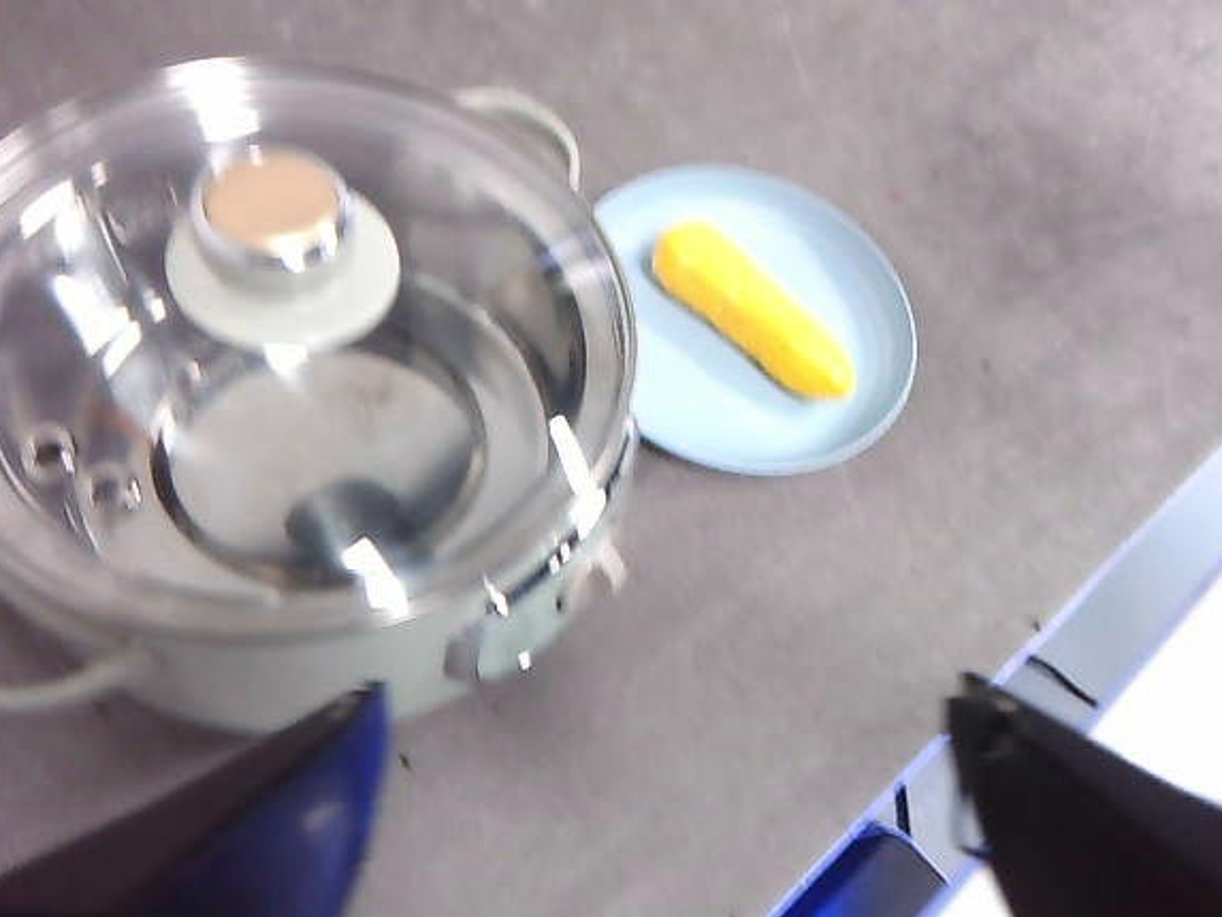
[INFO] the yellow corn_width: 4.0 cm
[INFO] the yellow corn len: 13.3 cm
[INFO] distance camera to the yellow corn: 51.7 cm
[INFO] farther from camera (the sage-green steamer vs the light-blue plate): the light-blue plate
